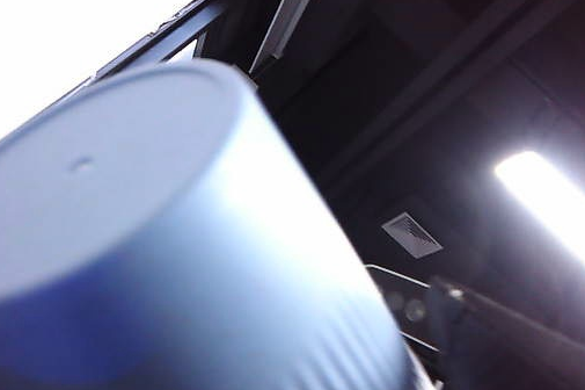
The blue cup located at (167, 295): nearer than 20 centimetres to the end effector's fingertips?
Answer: yes
